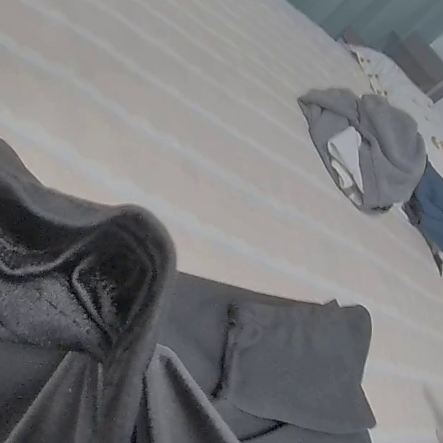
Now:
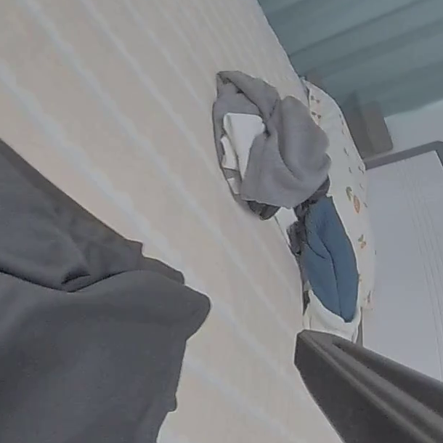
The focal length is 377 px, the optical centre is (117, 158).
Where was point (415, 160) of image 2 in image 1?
out of view
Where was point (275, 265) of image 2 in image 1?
[407, 246]
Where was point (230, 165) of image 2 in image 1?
[347, 184]
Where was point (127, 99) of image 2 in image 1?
[264, 180]
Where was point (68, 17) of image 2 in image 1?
[196, 134]
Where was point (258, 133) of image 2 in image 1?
[359, 145]
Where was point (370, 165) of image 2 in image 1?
[436, 97]
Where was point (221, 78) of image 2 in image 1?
[303, 102]
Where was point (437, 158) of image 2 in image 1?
out of view
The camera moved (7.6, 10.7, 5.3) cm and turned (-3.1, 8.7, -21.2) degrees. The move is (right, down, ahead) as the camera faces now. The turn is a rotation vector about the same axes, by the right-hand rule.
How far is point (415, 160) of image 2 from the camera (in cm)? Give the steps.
In image 1: out of view, so can't triangulate
Depth by eye: about 125.4 cm
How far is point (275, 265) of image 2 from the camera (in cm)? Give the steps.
In image 1: (407, 246)
Lens distortion: too large to triangulate
Depth by eye: about 56.9 cm
